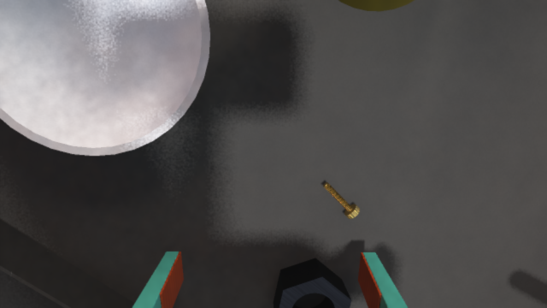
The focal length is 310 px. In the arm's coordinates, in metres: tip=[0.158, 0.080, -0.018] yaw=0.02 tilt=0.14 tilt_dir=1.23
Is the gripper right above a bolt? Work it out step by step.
Bolt: at (349, 208)
Going straight down, the gripper lands at: (270, 256)
Gap right in the image ≈ 0.038 m
Gap up in the image ≈ 0.026 m
Image right, in the arm's axes = (cos(yaw), sin(yaw)) = (cos(0.02), sin(0.02)) = (1.000, 0.020)
Image up, in the arm's axes = (-sin(yaw), cos(yaw)) = (-0.020, 1.000)
Move = gap right · image right + gap up · image up = 0.038 · (1.000, 0.020) + 0.026 · (-0.020, 1.000) = (0.037, 0.027) m
Target = tip + move = (0.158, 0.080) + (0.037, 0.027) = (0.195, 0.107) m
Length of the move = √(0.037² + 0.027²) = 0.046 m
Lined up (within 0.02 m)? 0.046 ≥ 0.02, so no
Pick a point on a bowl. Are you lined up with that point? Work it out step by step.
Bowl: at (100, 70)
Going straight down, the gripper lands at: (270, 256)
Gap right in the image ≈ -0.071 m
Gap up in the image ≈ 0.088 m
Image right, in the arm's axes = (cos(yaw), sin(yaw)) = (cos(0.02), sin(0.02)) = (1.000, 0.020)
Image up, in the arm's axes = (-sin(yaw), cos(yaw)) = (-0.020, 1.000)
Move = gap right · image right + gap up · image up = -0.071 · (1.000, 0.020) + 0.088 · (-0.020, 1.000) = (-0.073, 0.087) m
Target = tip + move = (0.158, 0.080) + (-0.073, 0.087) = (0.085, 0.167) m
Length of the move = √((-0.073)² + 0.087²) = 0.114 m
Lined up (within 0.02 m)? 0.114 ≥ 0.02, so no
